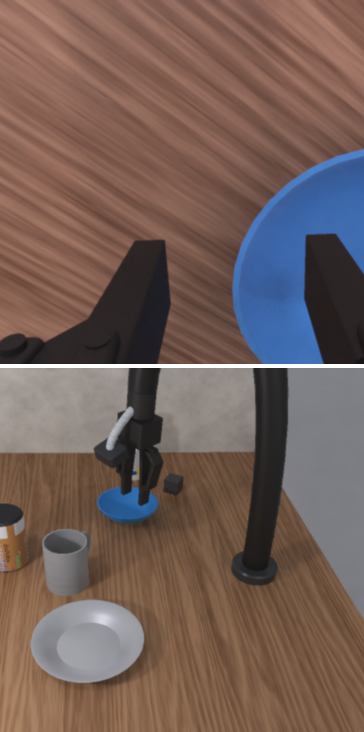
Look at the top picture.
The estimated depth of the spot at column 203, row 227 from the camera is 22 centimeters.
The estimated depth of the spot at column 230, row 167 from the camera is 21 centimeters.
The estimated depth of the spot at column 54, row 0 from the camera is 19 centimeters.
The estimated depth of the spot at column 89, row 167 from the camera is 21 centimeters.
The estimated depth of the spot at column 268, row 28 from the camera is 19 centimeters.
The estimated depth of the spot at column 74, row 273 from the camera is 23 centimeters.
